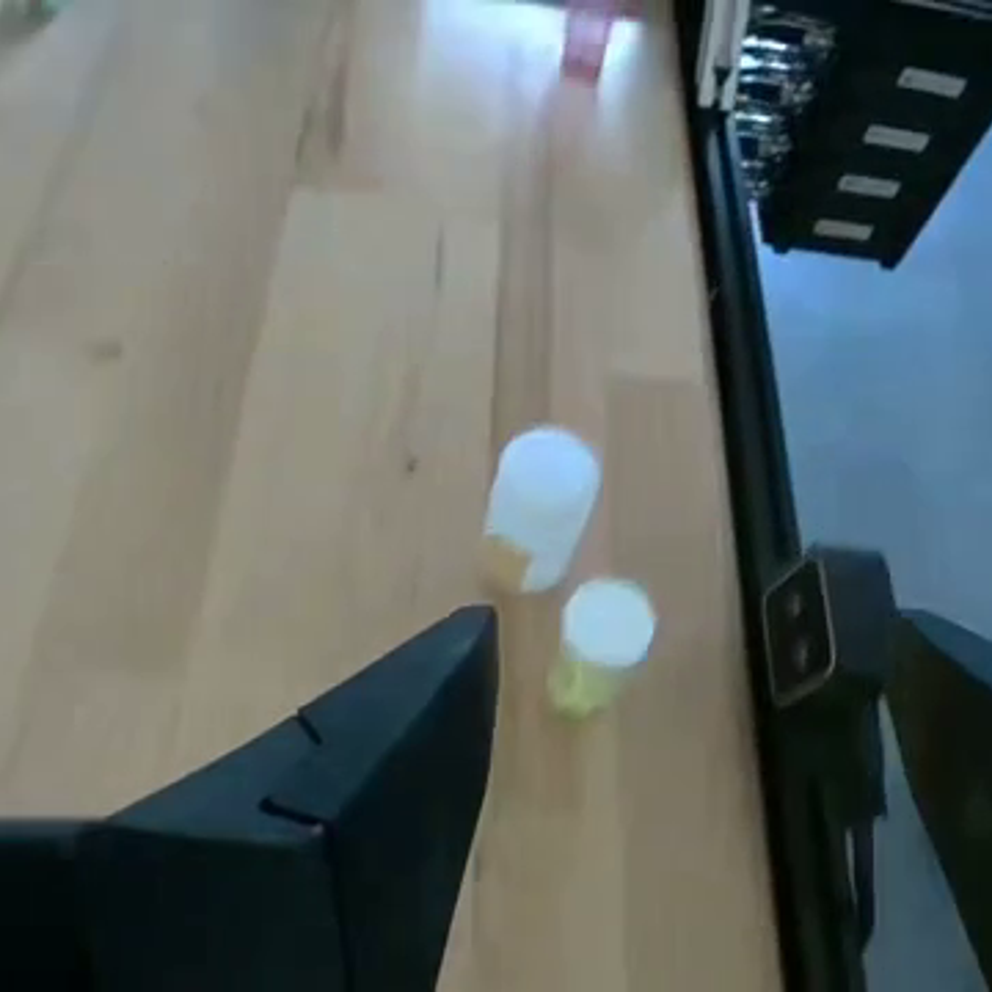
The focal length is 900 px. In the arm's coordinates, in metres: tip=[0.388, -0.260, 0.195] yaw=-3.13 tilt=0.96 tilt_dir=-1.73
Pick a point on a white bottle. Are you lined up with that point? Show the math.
White bottle: pixel (544, 480)
Spot straight below the gripper: (491, 917)
Offset right in the picture ~ -0.002 m
Offset up in the picture ~ 0.114 m
Picture right, in the arm's axes = (cos(yaw), sin(yaw)) = (cos(-3.13), sin(-3.13)) = (-1.000, -0.012)
Picture up, in the arm's axes = (-sin(yaw), cos(yaw)) = (0.012, -1.000)
Move = offset right * picture right + offset up * picture up = -0.002 * (-1.000, -0.012) + 0.114 * (0.012, -1.000) = (0.003, -0.114) m
Target = tip + move = (0.388, -0.260) + (0.003, -0.114) = (0.391, -0.374) m
Length of the move = sqrt(0.003**2 + (-0.114)**2) = 0.114 m
Lined up (within 0.02 m)? 0.114 >= 0.02, so no
